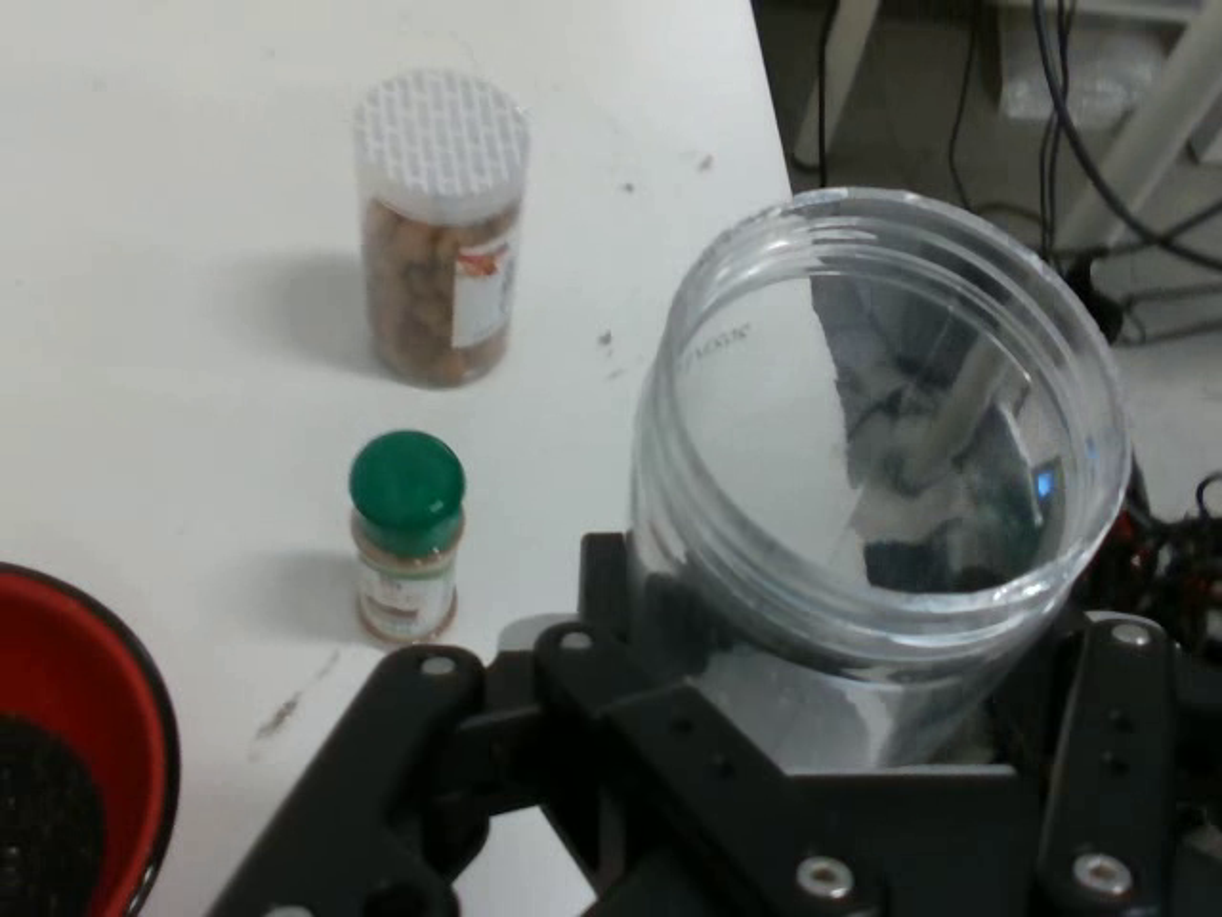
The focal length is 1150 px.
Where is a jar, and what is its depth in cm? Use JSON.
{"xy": [443, 142], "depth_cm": 41.6}
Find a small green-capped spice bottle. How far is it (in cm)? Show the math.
Position in the image: (405, 482)
Endpoints: (354, 537), (459, 537)
Size in pixels = 459 - 354 = 105 px
True size: about 3.4 cm
Depth = focal length * true size / size in pixels = 1150 * 3.4 / 105 = 37.2 cm
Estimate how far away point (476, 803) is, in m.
0.14
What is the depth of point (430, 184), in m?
0.41
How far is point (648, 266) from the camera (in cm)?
55.9
